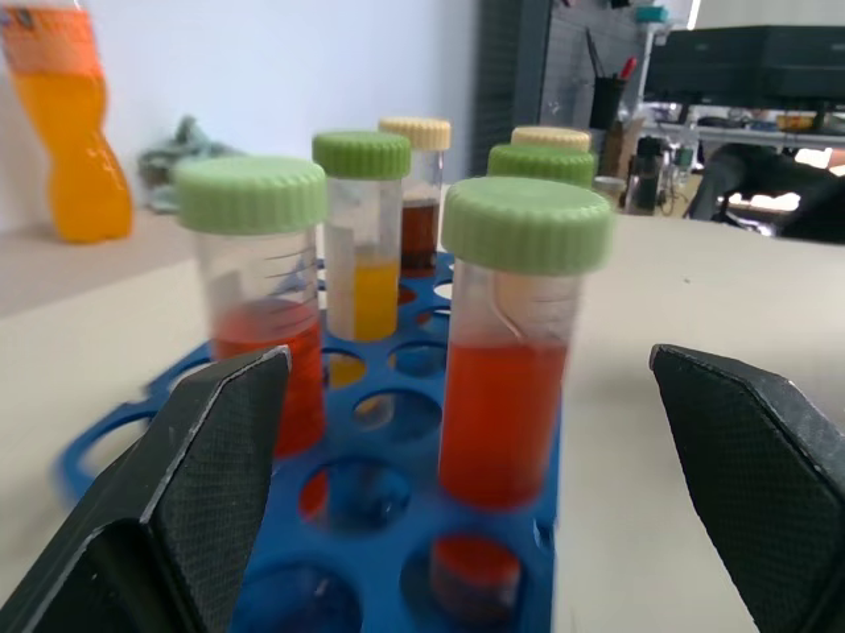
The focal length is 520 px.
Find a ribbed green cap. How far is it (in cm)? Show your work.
Pixel: (233, 194)
Opposite edges: (177, 195), (326, 195)
Size in pixels = 326 - 177 = 149 px
Actual size ≈ 3.4 cm
Depth = focal length * actual size / size in pixels = 520 * 3.4 / 149 = 11.9 cm
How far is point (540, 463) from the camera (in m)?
0.131
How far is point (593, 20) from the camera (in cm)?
112.0
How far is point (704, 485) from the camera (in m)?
0.082
